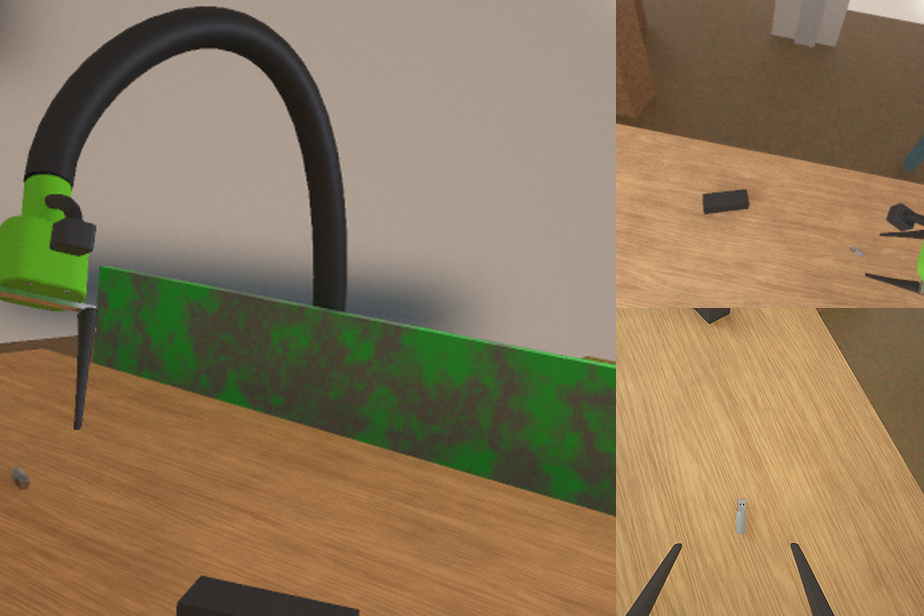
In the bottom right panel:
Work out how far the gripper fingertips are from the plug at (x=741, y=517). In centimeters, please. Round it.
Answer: 4 cm
